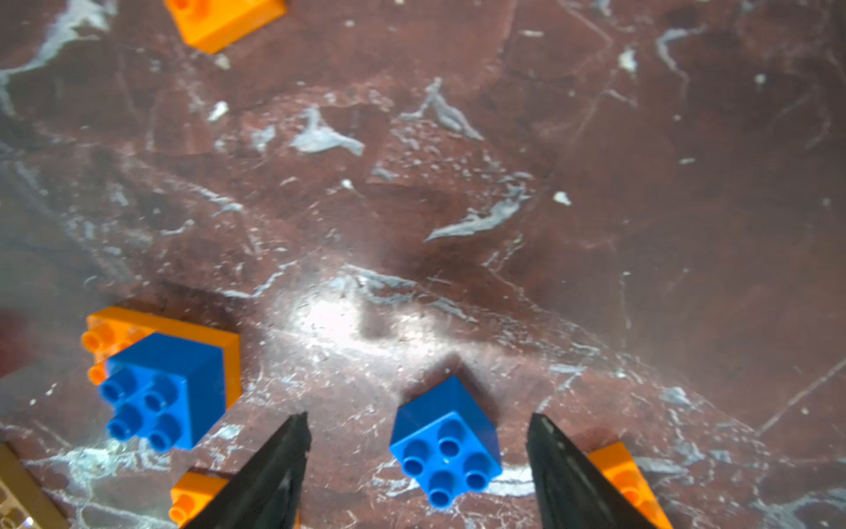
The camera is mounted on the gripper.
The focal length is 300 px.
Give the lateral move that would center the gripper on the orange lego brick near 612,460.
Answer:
right by 7.9cm
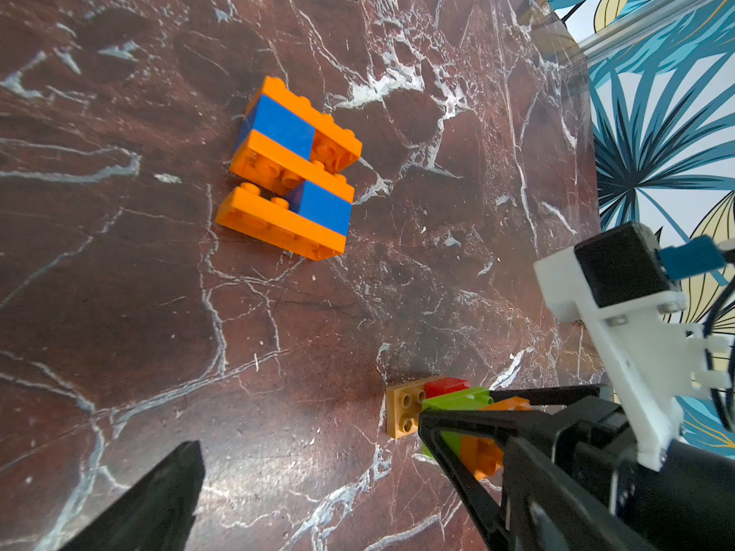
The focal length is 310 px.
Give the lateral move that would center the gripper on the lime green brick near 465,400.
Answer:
right by 7.8cm
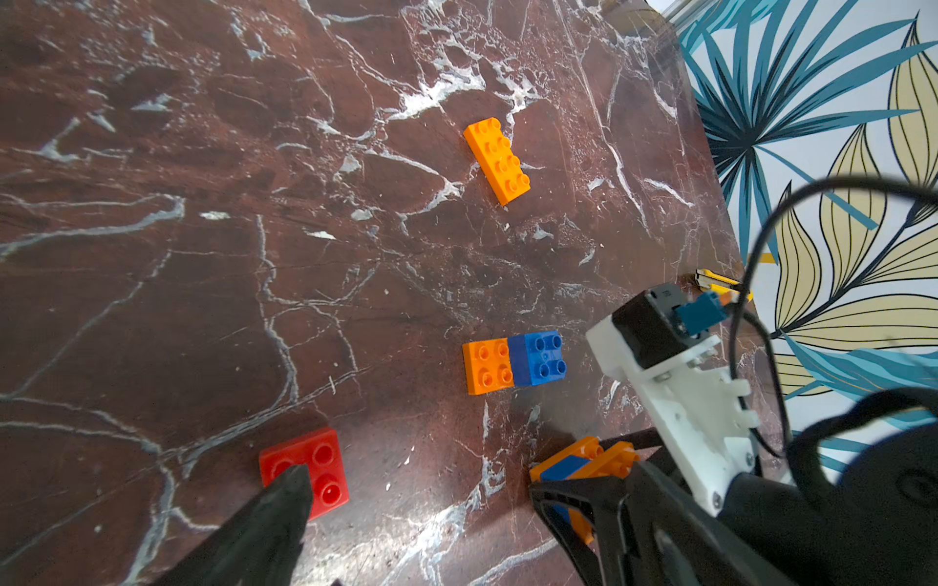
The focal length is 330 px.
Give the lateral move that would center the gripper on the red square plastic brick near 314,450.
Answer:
left by 6.8cm
